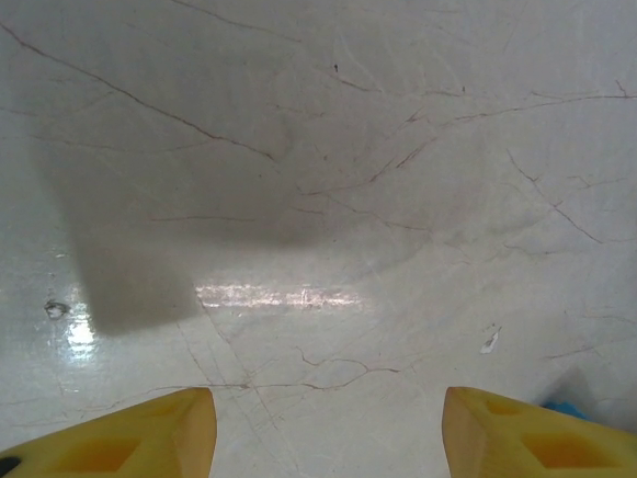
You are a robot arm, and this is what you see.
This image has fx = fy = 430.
> Can you tell how far pixel (350,336) is from the camera?
approximately 0.132 m
> Distance of pixel (321,81) from the lens?
approximately 0.103 m
> Which is nearest the camera out of pixel (488,309) and pixel (22,269)?
pixel (22,269)
> Please report the distance between the lens and pixel (393,65).
approximately 0.107 m
> how far is it pixel (393,65) to pixel (184,37)
approximately 0.049 m
> Need depth of pixel (184,37) from the camera.
approximately 0.091 m
